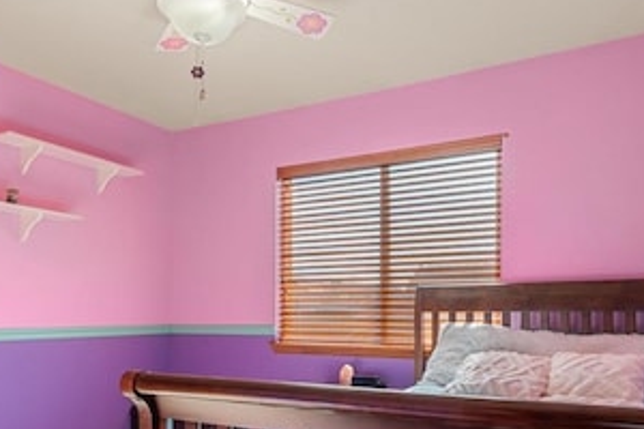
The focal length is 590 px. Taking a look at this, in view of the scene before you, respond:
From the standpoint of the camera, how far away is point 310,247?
12.0 feet

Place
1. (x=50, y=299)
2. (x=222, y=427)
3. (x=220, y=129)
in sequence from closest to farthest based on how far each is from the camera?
(x=222, y=427) < (x=50, y=299) < (x=220, y=129)

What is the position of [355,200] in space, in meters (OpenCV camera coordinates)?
(0.21, -0.06, 3.54)

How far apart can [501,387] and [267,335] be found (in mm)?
1849

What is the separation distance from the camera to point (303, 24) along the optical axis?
6.86 ft

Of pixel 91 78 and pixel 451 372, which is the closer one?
pixel 451 372

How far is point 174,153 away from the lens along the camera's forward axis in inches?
167

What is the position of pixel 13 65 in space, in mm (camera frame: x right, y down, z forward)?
(-1575, -731, 3254)

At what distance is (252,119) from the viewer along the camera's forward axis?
3945mm

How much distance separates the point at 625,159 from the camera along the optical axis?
275cm

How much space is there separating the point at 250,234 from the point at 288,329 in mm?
665

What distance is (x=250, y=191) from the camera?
12.8ft

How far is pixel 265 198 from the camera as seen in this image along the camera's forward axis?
12.5ft

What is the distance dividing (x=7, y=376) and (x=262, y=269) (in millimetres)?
1542

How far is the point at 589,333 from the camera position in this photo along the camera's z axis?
102 inches

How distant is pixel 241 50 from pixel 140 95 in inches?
36.2

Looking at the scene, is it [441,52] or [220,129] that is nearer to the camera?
[441,52]

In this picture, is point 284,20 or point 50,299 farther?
point 50,299

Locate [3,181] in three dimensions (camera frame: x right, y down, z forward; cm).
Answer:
(-165, -14, 320)

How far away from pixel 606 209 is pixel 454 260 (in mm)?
792

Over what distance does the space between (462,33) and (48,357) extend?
2.77m

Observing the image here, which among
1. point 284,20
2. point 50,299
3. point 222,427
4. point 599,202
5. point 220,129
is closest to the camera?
point 222,427

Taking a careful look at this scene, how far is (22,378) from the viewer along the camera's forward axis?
3157 millimetres
